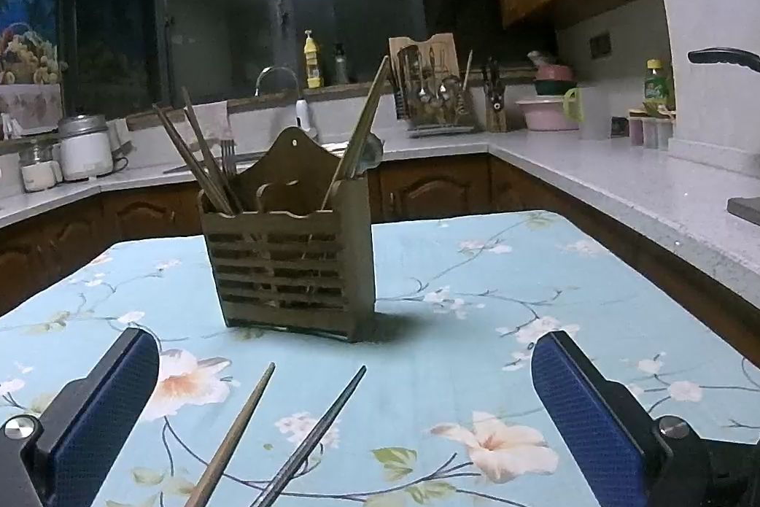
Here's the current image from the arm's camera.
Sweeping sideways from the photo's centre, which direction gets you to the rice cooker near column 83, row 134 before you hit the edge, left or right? left
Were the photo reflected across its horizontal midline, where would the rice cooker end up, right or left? left
